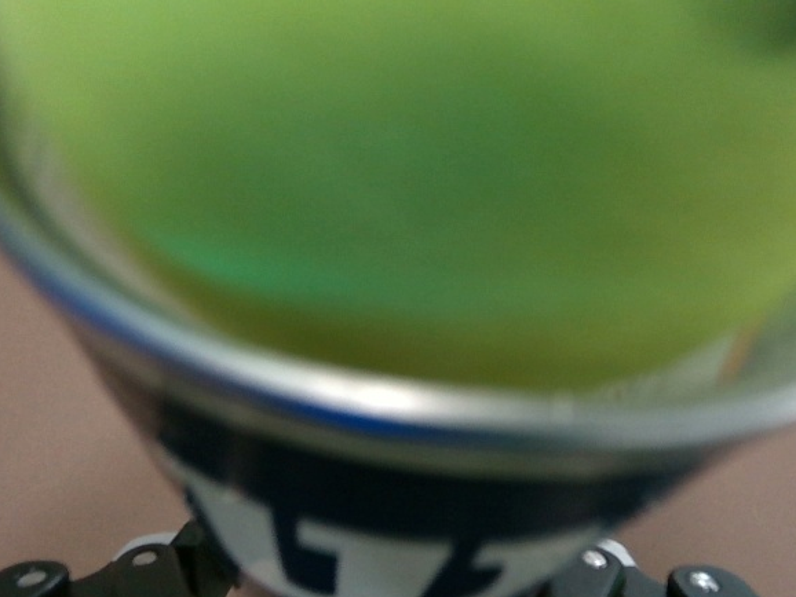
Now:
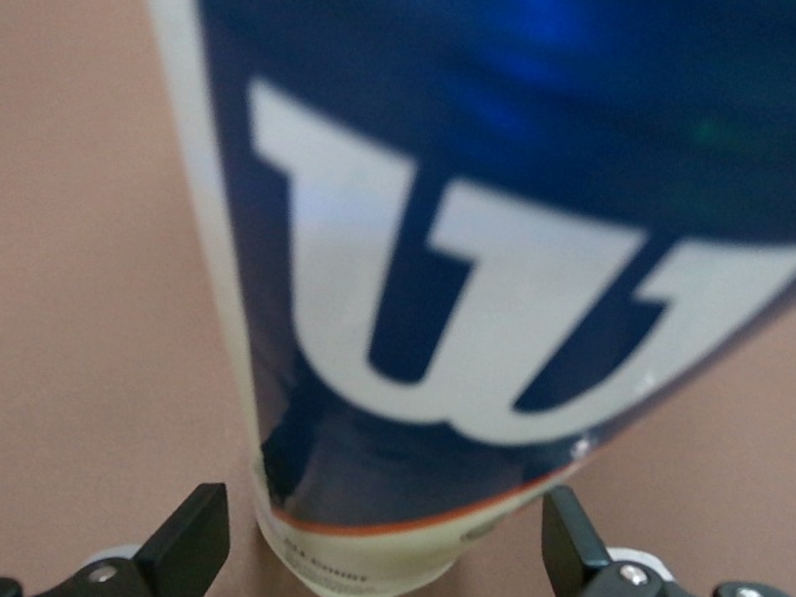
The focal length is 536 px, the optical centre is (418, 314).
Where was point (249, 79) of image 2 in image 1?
moved
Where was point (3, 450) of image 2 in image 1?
[15, 546]
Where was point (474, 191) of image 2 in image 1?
moved
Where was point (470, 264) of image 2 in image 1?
moved
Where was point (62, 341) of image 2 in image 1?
[74, 431]
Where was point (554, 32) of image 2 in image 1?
moved
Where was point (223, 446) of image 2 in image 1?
hidden
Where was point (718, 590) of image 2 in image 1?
on the gripper
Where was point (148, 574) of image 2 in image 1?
on the gripper
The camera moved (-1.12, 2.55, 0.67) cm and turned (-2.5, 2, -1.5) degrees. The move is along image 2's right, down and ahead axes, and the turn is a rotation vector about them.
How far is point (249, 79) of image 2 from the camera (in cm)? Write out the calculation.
In image 1: it moved, so can't triangulate
Depth by eye ~ 10.9 cm
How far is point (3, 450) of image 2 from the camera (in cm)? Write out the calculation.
In image 1: (15, 546)
Lens distortion: small
Corrected for the turn = (15, 546) rotated by (2.5, -2, 1.5) degrees = (-13, 514)
Parallax in y = 514 - 450 = 64 px
Pixels from centre = 514 - 314 = 200 px
Depth = (focal length * move down - pixels from centre * move ahead) / parallax = (536 * 2.55 - 200 * 0.67) / 64 = (1366.8 - 134) / 64 = 1232.8 / 64 = 19.3 cm
